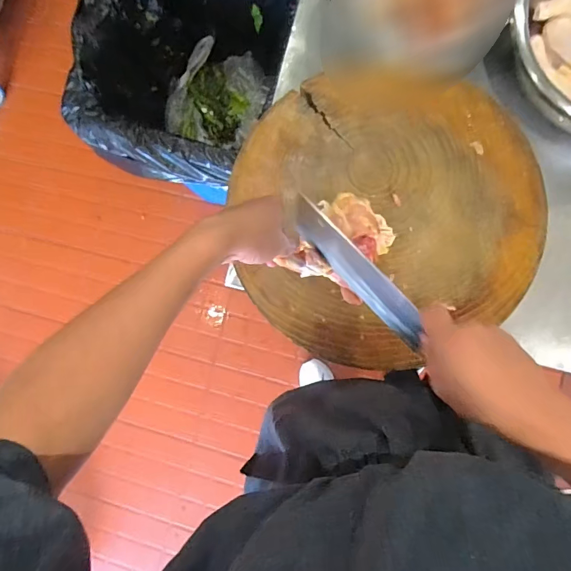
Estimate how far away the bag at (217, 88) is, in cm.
111.0
